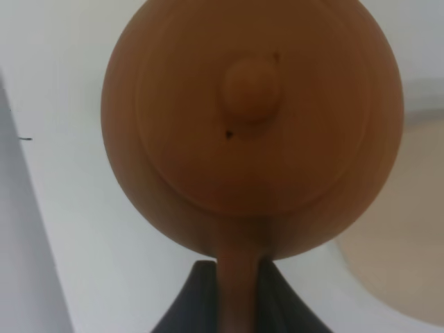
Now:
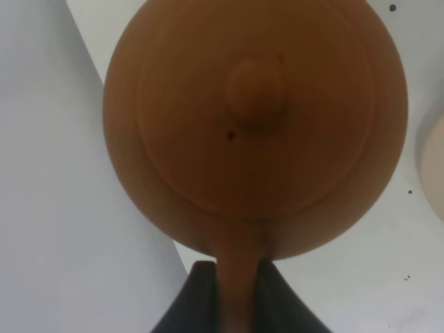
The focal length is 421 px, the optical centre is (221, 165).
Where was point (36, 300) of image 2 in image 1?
out of view
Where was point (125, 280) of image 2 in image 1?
out of view
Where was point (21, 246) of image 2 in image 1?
out of view
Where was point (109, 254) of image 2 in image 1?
out of view
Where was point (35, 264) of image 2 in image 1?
out of view
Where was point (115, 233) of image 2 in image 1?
out of view
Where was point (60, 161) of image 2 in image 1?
out of view
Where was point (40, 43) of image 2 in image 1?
out of view
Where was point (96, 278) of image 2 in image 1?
out of view
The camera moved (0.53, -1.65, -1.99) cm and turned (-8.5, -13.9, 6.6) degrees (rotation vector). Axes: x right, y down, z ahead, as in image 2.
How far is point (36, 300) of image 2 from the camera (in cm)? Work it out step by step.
In image 1: out of view, so can't triangulate
Depth by eye ≈ 32.3 cm
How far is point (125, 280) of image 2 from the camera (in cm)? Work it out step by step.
In image 1: out of view, so can't triangulate
Depth by eye ≈ 32.8 cm
